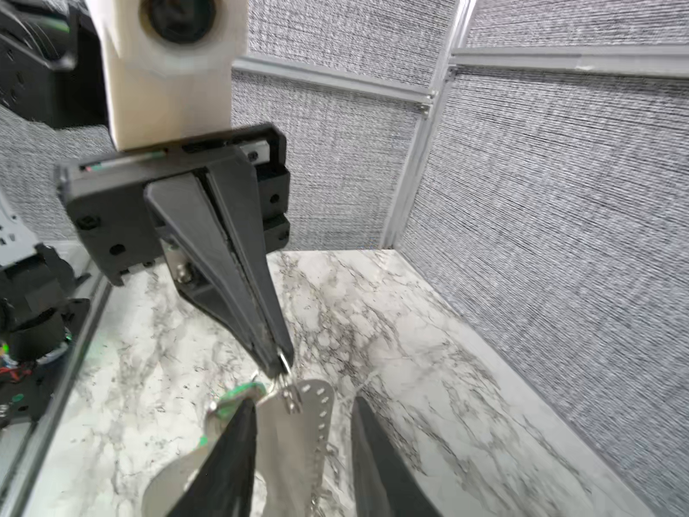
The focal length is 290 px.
Question: What is the depth value of the point at x=65, y=268?
Answer: 12.6 inches

Question: What is the depth value of the point at x=305, y=284?
Answer: 25.4 inches

Question: What is the depth value of the point at x=577, y=190?
Answer: 21.1 inches

